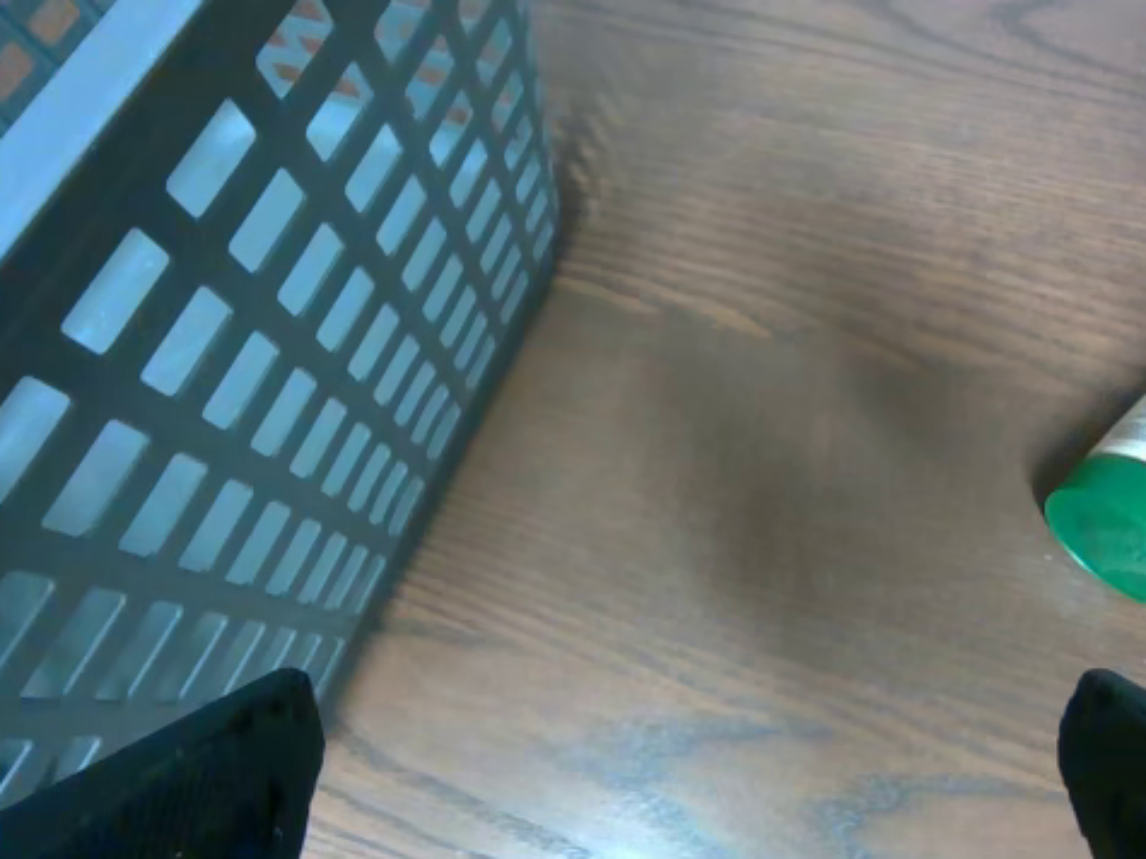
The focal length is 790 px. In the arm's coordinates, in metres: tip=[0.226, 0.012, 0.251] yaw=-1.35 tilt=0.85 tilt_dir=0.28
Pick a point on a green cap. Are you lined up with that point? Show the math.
Green cap: pixel (1130, 519)
Spot straight below the gripper: (715, 744)
Error right in the picture ≈ 0.162 m
Error up in the picture ≈ 0.082 m
Picture right, in the arm's axes = (cos(yaw), sin(yaw)) = (cos(-1.35), sin(-1.35)) = (0.219, -0.976)
Picture up, in the arm's axes = (-sin(yaw), cos(yaw)) = (0.976, 0.219)
Move = error right × picture right + error up × picture up = 0.162 × (0.219, -0.976) + 0.082 × (0.976, 0.219) = (0.116, -0.140) m
Goal = tip + move = (0.226, 0.012) + (0.116, -0.140) = (0.342, -0.128) m
Length of the move = √(0.116² + (-0.140)²) = 0.182 m
Lined up (within 0.02 m)? 0.182 ≥ 0.02, so no
